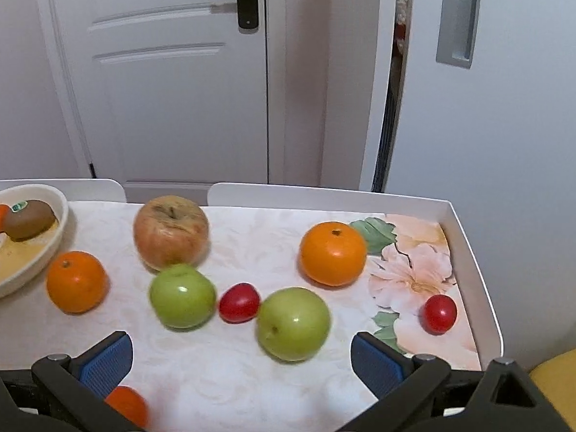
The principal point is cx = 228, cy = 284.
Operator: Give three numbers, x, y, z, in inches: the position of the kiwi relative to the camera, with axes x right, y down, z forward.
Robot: (-9.6, -1.3, 14.7)
